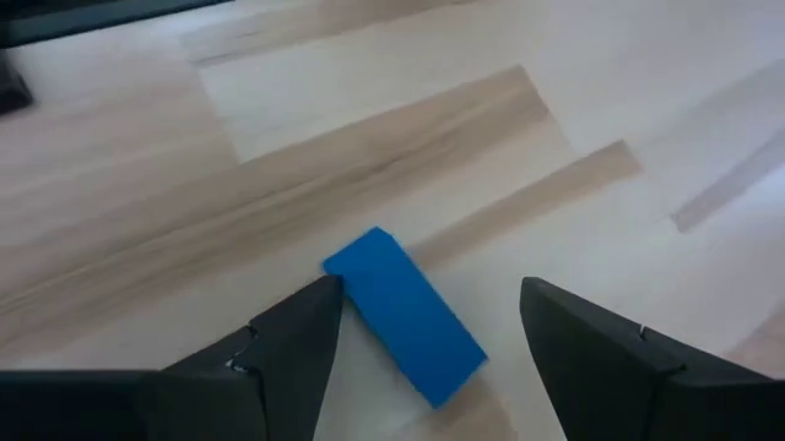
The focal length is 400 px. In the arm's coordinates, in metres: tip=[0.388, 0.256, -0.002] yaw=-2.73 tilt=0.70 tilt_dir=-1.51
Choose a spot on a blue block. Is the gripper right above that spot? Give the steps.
Blue block: at (405, 314)
Where the gripper would land: (423, 293)
Error right in the image: about -0.006 m
Error up in the image: about -0.006 m
Image right, in the arm's axes = (cos(yaw), sin(yaw)) = (cos(-2.73), sin(-2.73)) = (-0.916, -0.400)
Image up, in the arm's axes = (-sin(yaw), cos(yaw)) = (0.400, -0.916)
Move = error right * image right + error up * image up = -0.006 * (-0.916, -0.400) + (-0.006) * (0.400, -0.916) = (0.003, 0.008) m
New position = tip + move = (0.388, 0.256) + (0.003, 0.008) = (0.391, 0.264) m
Distance to move = sqrt(0.003^2 + 0.008^2) = 0.009 m
Lined up (within 0.02 m)? 0.009 < 0.02, so yes
